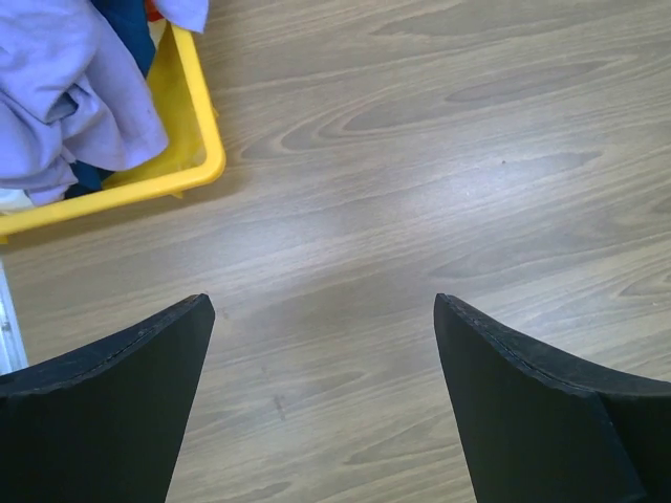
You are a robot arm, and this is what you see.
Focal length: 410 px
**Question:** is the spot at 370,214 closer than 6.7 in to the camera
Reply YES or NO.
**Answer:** NO

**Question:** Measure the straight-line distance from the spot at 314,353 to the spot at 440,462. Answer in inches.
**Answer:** 5.9 in

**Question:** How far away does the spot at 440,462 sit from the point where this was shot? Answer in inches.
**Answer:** 14.2 in

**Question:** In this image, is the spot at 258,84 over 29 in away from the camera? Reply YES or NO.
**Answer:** NO

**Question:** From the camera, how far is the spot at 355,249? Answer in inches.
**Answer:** 14.1 in

